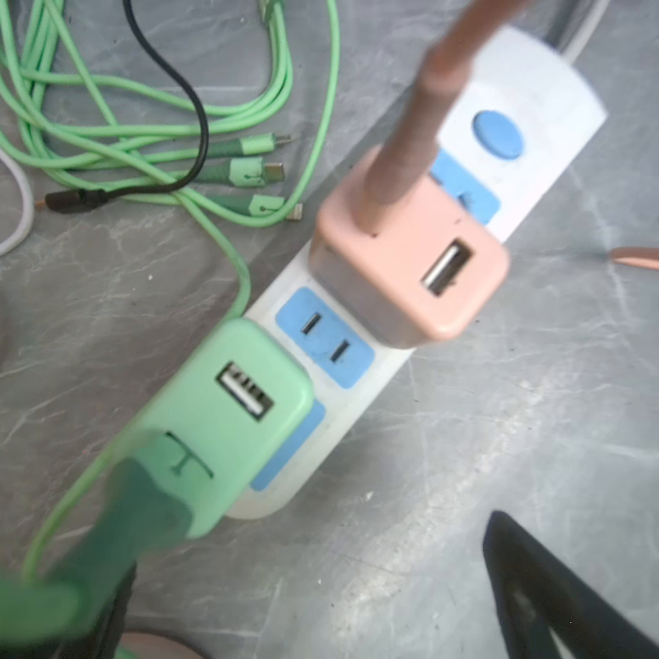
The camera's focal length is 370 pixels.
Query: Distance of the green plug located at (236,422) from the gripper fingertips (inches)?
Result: approx. 1.6 in
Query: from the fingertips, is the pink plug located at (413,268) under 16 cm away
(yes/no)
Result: yes
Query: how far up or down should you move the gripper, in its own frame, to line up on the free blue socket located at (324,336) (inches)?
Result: 1.1 in up
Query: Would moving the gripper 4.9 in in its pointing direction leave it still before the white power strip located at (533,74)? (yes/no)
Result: no
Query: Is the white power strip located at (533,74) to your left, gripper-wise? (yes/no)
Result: no
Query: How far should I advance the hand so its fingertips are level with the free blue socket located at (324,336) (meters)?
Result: approx. 0.049 m
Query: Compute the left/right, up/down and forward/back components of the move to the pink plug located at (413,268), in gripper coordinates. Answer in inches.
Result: 0.9 in right, then 2.4 in up, then 0.5 in forward
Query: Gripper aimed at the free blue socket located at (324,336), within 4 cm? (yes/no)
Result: yes
